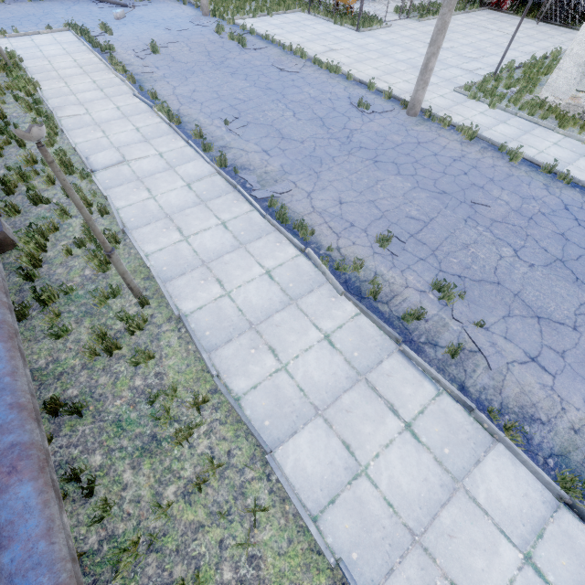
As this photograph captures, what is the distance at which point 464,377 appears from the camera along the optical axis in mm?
5270

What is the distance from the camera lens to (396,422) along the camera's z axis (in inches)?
187

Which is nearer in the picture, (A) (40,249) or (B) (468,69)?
(A) (40,249)

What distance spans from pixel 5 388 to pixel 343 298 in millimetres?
5405

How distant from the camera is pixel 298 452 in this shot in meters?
4.41

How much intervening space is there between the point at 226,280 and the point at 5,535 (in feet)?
15.1

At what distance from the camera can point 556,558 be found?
384 centimetres

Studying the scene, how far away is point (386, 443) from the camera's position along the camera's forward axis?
15.0 feet

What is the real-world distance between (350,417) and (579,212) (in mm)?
9080

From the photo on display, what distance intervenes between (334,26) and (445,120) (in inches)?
551

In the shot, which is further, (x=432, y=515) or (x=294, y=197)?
(x=294, y=197)

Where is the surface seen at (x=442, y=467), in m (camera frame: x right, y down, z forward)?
(2.27, 2.64, 4.41)

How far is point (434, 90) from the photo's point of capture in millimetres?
13266

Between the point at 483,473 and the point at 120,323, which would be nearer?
the point at 483,473

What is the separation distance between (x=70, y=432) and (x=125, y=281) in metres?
2.59

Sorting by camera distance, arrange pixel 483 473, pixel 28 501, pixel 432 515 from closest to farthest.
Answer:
pixel 28 501 → pixel 432 515 → pixel 483 473

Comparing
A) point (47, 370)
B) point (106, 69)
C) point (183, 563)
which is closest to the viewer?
point (183, 563)

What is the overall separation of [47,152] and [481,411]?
7342 millimetres

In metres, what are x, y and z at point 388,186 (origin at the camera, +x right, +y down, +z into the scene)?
(2.86, -3.13, 8.67)

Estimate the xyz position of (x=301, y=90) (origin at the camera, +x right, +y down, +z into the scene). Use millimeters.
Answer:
(376, -8726, 12664)

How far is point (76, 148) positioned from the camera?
896 centimetres

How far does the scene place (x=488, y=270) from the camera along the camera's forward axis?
6844 millimetres

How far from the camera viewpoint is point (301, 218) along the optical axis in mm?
7688
